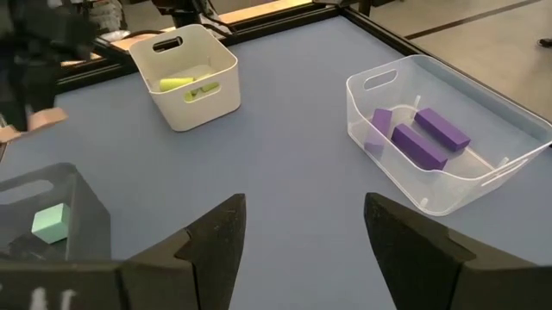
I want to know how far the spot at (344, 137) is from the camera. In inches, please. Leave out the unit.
15.9
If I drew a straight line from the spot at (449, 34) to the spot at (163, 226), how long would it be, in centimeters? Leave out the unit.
264.0
